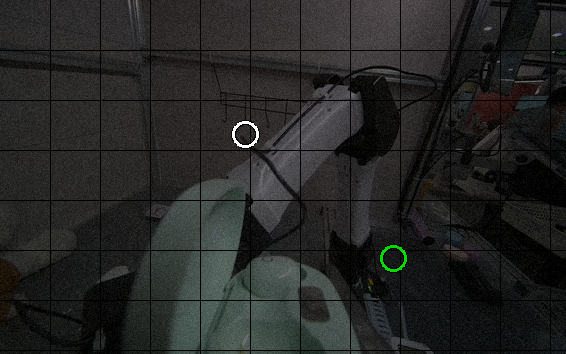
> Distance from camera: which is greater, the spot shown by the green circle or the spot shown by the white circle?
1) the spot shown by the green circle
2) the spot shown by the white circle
2
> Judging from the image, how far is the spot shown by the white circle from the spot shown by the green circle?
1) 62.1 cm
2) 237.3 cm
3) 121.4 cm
1
